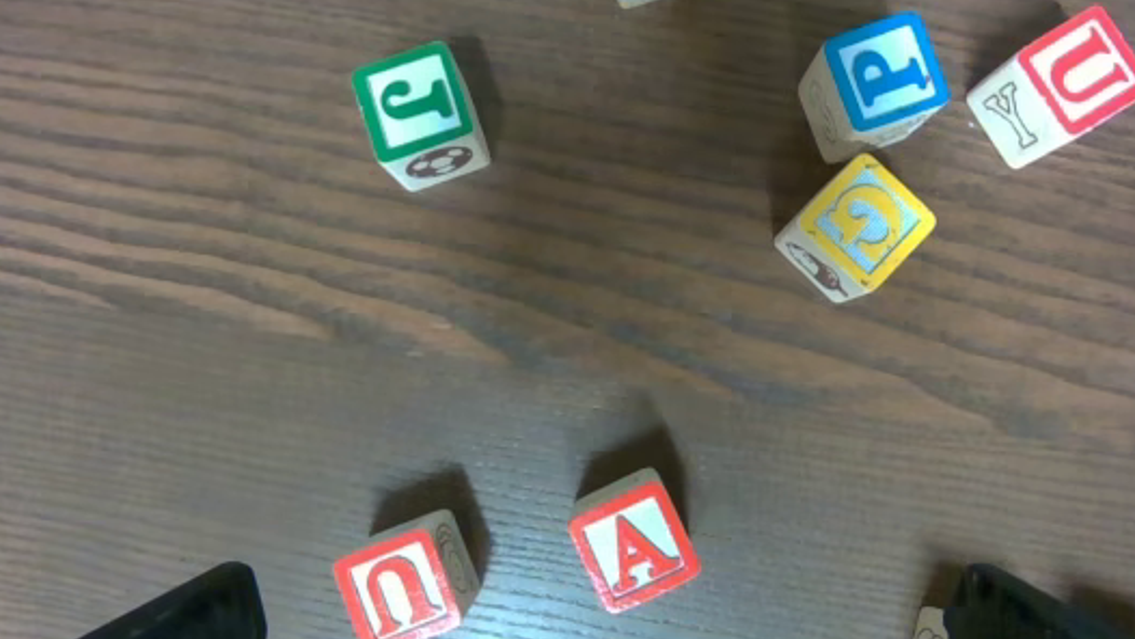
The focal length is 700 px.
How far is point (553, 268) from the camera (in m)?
0.233
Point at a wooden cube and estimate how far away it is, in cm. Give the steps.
Position in the image: (408, 579)
Endpoints: (348, 608), (468, 560)
Apparent span = √((468 − 348)² + (608 − 560)²) = 129 px
Real span ≈ 3.7 cm
Depth = focal length × real span / apparent span = 700 × 3.7 / 129 = 20.1 cm
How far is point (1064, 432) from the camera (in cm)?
22.8
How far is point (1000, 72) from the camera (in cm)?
21.0
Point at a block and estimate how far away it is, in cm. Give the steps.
Position in the image: (1075, 78)
Endpoints: (1029, 44), (1084, 132)
Apparent span = √((1084 − 1029)² + (132 − 44)²) = 104 px
Real span ≈ 3.0 cm
Depth = focal length × real span / apparent span = 700 × 3.0 / 104 = 20.2 cm
